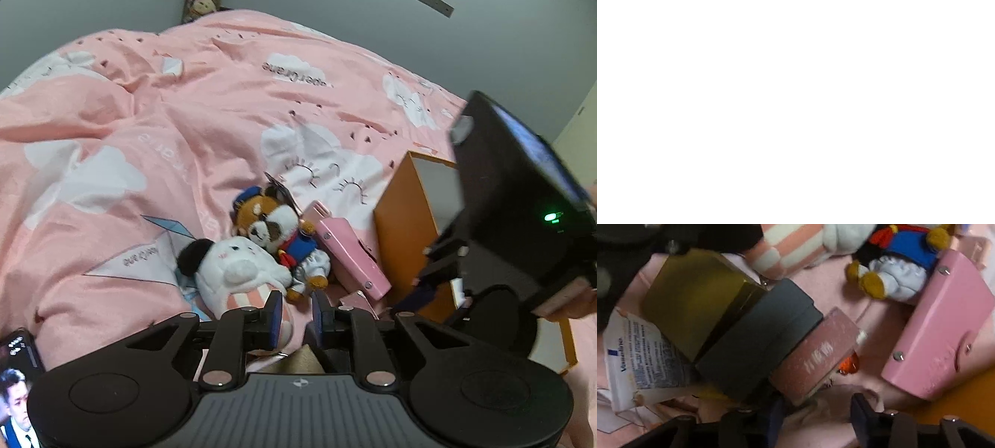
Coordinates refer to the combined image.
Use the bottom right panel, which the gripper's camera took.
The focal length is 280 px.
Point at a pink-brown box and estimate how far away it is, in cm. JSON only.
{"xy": [820, 359], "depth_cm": 15.0}
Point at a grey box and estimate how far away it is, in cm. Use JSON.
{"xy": [760, 340], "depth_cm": 14.9}
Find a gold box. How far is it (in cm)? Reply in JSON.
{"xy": [697, 299], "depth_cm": 14.9}
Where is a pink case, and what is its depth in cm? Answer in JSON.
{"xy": [943, 329], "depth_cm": 18.1}
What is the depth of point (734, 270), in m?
0.149
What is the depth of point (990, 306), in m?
0.198
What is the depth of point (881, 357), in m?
0.223
